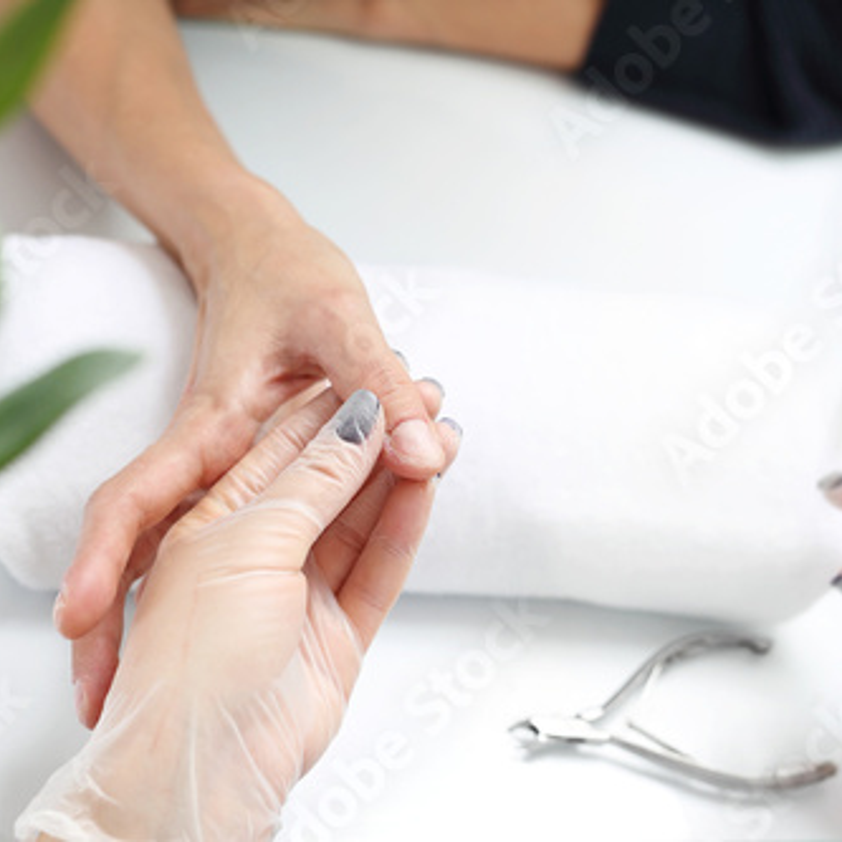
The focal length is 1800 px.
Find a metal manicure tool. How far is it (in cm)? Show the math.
Position in the image: (653, 744)
Edge pixels: (512, 726), (835, 767)
Size in the image = √((835 − 512)² + (767 − 726)²) = 326 px
Physical size ≈ 11.1 cm
Distance = focal length × physical size / size in the image = 1800 × 11.1 / 326 = 61.3 cm
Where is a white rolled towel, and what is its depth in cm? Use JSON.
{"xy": [539, 421], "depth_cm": 63.9}
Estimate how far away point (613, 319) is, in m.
0.67
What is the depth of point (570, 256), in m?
0.75
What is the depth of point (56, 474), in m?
0.62
